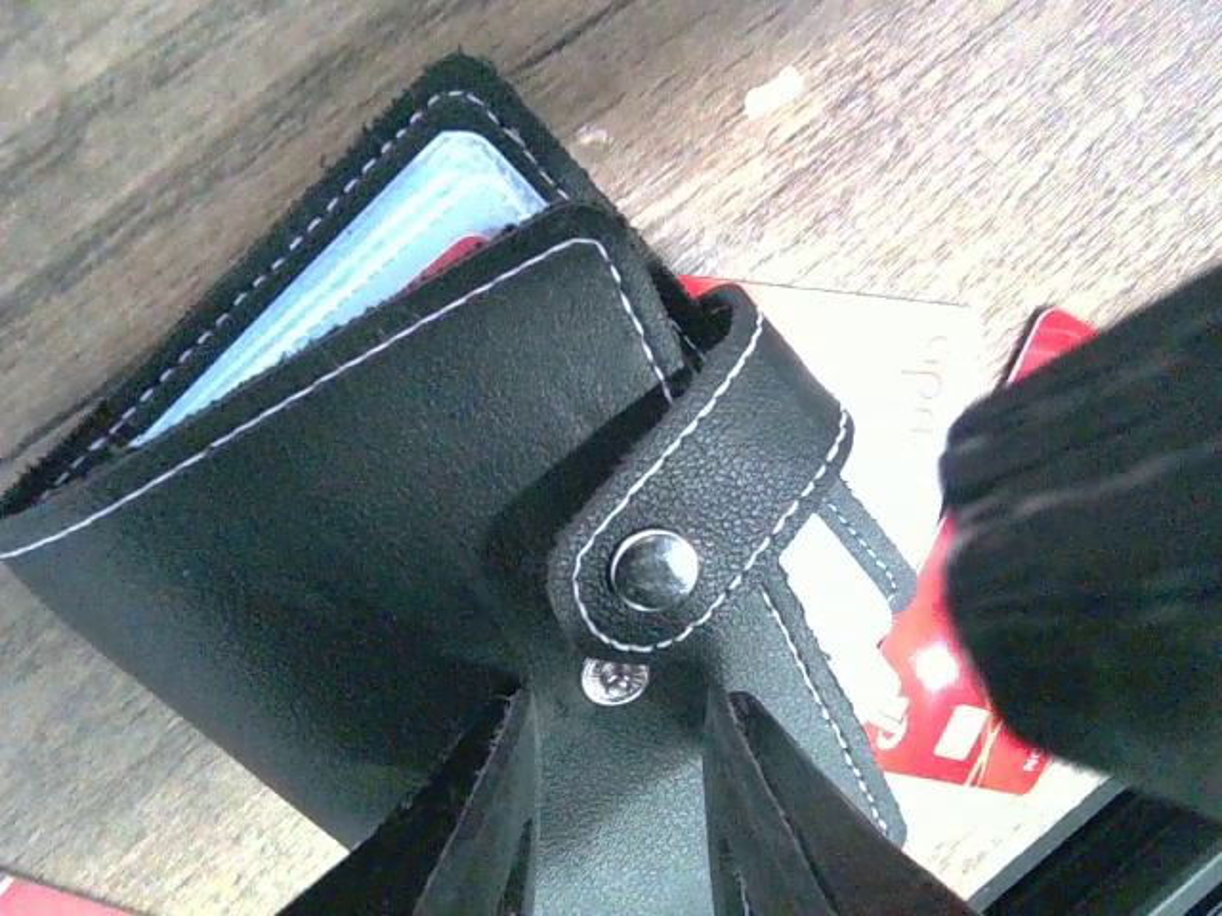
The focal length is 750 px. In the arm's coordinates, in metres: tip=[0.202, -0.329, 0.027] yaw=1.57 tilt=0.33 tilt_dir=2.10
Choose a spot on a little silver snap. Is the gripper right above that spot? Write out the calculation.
Little silver snap: at (655, 563)
Going straight down, the gripper lands at: (623, 736)
Offset right in the image ≈ 0.003 m
Offset up in the image ≈ 0.025 m
Image right, in the arm's axes = (cos(yaw), sin(yaw)) = (cos(1.57), sin(1.57)) = (0.001, 1.000)
Image up, in the arm's axes = (-sin(yaw), cos(yaw)) = (-1.000, 0.001)
Move = offset right * image right + offset up * image up = 0.003 * (0.001, 1.000) + 0.025 * (-1.000, 0.001) = (-0.025, 0.003) m
Goal = tip + move = (0.202, -0.329) + (-0.025, 0.003) = (0.177, -0.326) m
Length of the move = sqrt((-0.025)^2 + 0.003^2) = 0.025 m
Lined up (within 0.02 m)? 0.025 >= 0.02, so no
